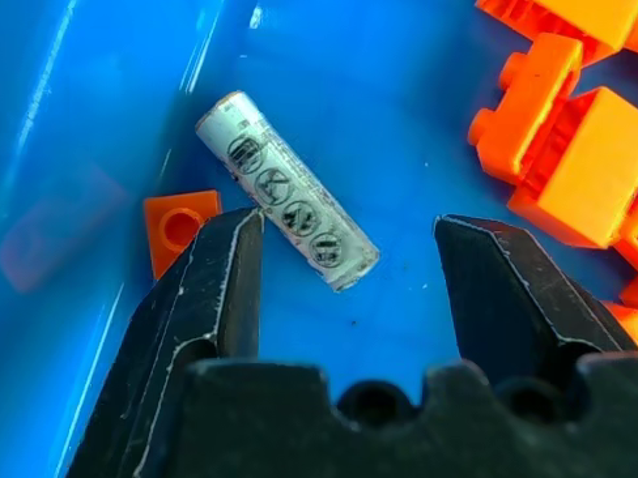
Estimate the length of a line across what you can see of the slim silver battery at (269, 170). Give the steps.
True size ≈ 5.3 cm
Edge pixels: (214, 106), (360, 276)
Size in pixels = sqrt((360 - 214)^2 + (276 - 106)^2) = 224 px
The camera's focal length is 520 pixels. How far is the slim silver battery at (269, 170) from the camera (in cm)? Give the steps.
Distance from the camera = focal length * true size / size in pixels = 520 * 5.3 / 224 = 12.3 cm
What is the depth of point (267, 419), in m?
0.056
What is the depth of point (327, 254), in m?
0.126
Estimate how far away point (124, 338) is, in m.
0.068
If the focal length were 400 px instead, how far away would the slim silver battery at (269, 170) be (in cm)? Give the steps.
Distance from the camera = focal length * true size / size in pixels = 400 * 5.3 / 224 = 9.5 cm
